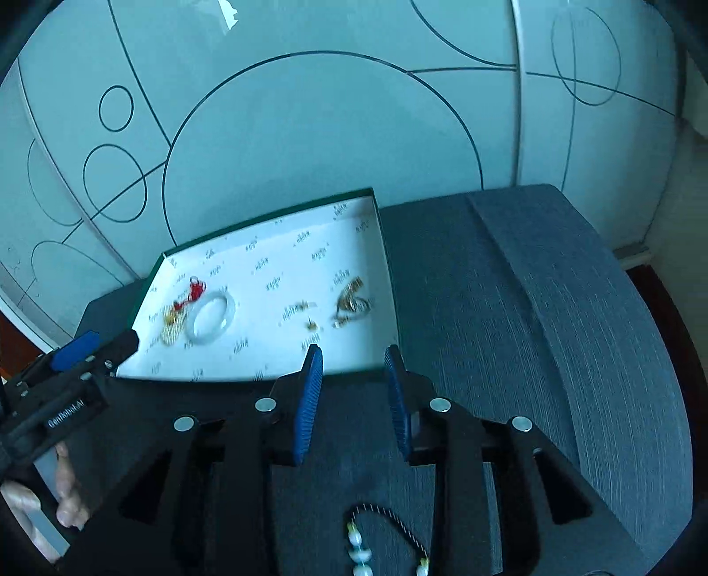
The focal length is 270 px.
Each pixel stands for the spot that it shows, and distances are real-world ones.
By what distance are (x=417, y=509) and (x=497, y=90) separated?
0.431 metres

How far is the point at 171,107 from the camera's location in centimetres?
22.7

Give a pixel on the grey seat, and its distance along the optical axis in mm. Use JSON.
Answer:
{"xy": [553, 337], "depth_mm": 175}

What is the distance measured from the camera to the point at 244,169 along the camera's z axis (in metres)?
0.313

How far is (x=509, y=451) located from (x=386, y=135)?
33.2 cm

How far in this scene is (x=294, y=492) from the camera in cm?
14.9

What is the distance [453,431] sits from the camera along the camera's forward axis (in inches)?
2.50

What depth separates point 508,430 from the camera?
0.062 metres

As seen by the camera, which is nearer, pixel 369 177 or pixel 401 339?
pixel 401 339

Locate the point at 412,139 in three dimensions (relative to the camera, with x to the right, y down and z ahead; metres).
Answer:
(0.073, -0.183, 0.301)

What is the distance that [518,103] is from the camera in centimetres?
25.2

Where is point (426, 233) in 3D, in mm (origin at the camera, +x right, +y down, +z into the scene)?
(78, -57, 283)

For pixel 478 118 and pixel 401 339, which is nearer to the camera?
pixel 401 339

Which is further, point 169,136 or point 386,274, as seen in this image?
point 169,136

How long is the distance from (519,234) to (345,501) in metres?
0.293

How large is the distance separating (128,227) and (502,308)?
0.552 meters

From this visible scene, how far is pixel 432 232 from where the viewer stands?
0.923ft

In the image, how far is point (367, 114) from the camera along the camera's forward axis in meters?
0.275

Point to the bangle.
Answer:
(210, 317)
